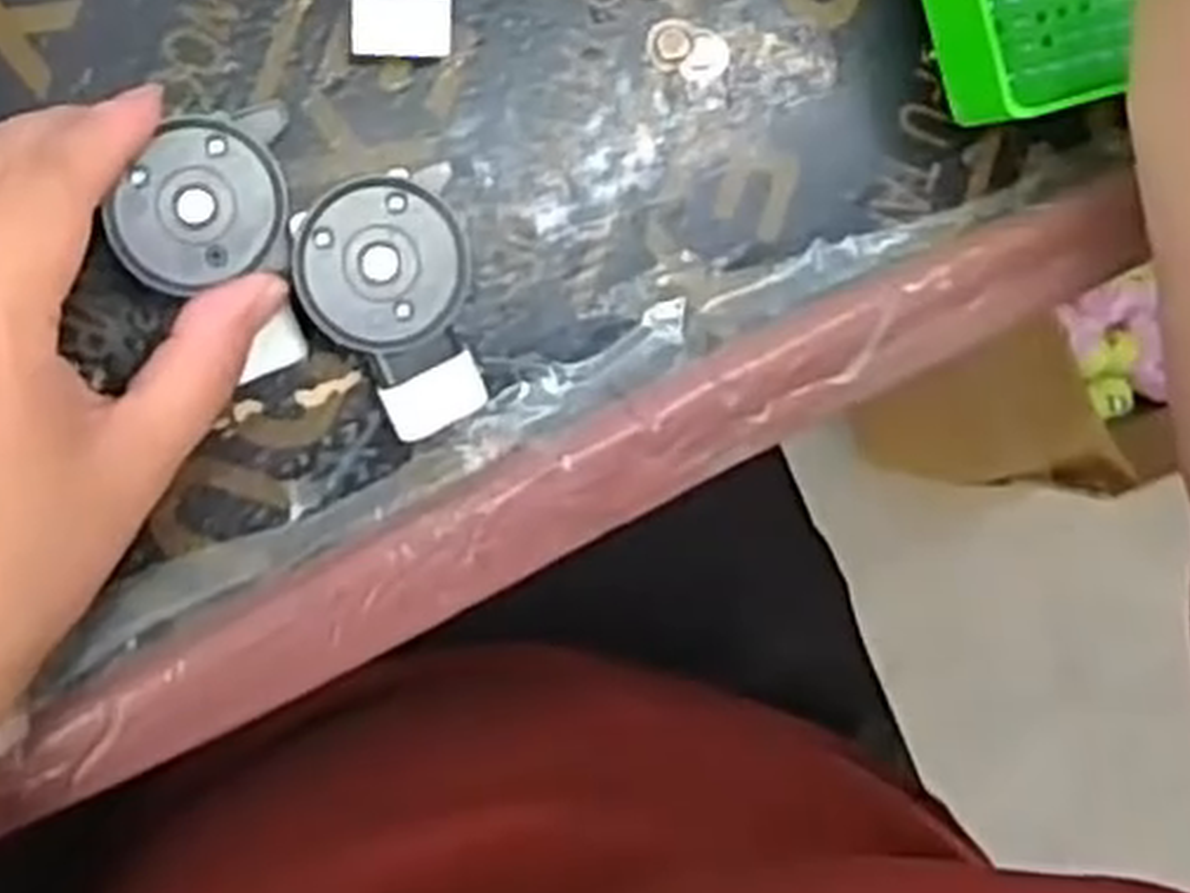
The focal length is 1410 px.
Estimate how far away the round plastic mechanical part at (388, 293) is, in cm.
36.1
